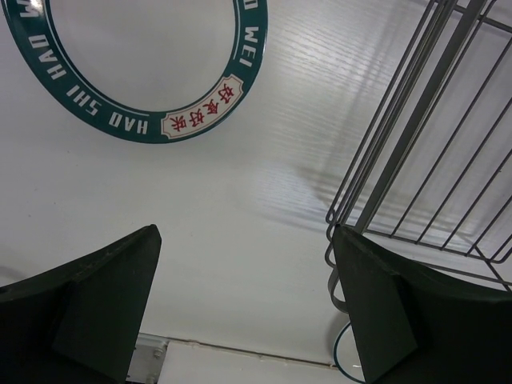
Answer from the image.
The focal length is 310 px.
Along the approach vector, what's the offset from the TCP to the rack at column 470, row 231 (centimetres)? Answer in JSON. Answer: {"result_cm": 10.0}
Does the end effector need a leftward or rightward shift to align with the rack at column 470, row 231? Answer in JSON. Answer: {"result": "right"}
